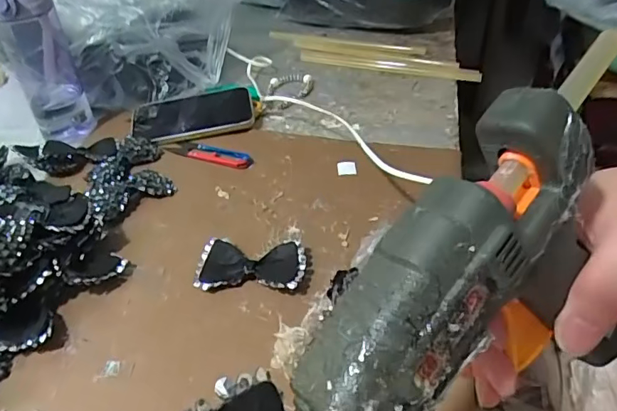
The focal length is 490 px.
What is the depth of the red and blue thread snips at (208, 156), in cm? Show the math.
Edges: (165, 145), (252, 163)
True size ≈ 10.7 cm
Apparent size = sqrt((252 - 165)^2 + (163 - 145)^2) = 89 px
Distance from the camera = focal length * true size / apparent size = 490 * 10.7 / 89 = 58.9 cm
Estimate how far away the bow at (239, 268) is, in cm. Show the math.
Edges: (198, 264), (308, 264)
True size ≈ 9.9 cm
Apparent size = 308 - 198 = 110 px
Distance from the camera = focal length * true size / apparent size = 490 * 9.9 / 110 = 44.1 cm
